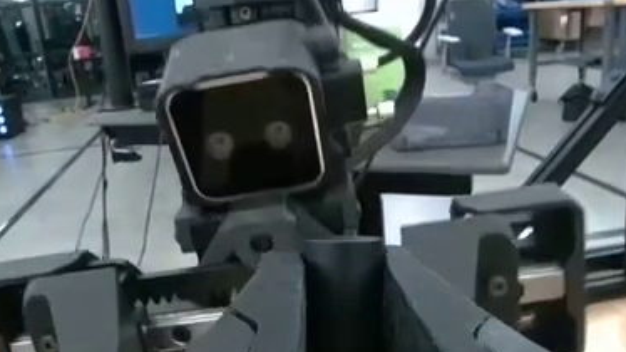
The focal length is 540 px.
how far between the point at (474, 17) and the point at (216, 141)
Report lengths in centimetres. 477.5
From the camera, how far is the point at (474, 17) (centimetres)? 454.6
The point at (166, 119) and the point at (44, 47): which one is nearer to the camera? point at (166, 119)
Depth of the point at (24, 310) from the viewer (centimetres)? 14.9
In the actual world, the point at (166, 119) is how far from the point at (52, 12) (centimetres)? 594.4
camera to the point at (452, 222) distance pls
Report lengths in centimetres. 14.6
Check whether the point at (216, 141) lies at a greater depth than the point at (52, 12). No
